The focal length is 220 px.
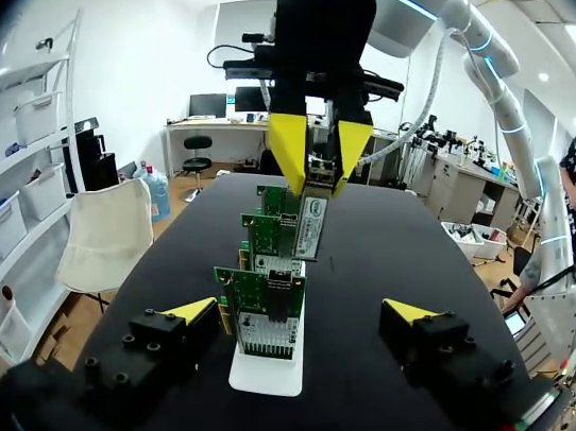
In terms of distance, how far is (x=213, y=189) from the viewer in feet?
2.070

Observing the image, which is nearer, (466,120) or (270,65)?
(270,65)

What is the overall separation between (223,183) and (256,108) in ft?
7.326

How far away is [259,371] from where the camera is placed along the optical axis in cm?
20.4

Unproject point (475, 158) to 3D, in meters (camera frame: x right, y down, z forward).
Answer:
(2.433, -0.768, 2.088)

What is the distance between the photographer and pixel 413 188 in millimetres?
2305

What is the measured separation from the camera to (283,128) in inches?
4.36

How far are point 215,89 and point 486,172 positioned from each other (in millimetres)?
3556

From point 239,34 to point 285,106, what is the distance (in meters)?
3.335

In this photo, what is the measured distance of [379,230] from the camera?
48.6 cm

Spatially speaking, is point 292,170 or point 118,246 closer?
point 292,170

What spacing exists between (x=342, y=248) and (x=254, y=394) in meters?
0.308

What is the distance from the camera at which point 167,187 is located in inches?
70.64

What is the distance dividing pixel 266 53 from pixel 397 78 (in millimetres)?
3154

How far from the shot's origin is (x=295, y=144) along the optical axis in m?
0.108

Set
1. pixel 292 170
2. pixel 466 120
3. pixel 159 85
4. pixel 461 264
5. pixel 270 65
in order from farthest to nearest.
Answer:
pixel 466 120, pixel 159 85, pixel 461 264, pixel 270 65, pixel 292 170

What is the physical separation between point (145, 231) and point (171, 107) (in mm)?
2257

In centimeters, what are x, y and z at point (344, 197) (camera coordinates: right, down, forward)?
(16.3, -5.1, 62.9)

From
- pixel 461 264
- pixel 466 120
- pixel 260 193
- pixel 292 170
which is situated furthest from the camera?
pixel 466 120

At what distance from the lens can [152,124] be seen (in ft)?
6.992

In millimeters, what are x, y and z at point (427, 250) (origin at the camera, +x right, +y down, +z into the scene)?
(311, 76, 425)

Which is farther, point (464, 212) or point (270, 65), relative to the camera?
point (464, 212)

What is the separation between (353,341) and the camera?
24.7 cm
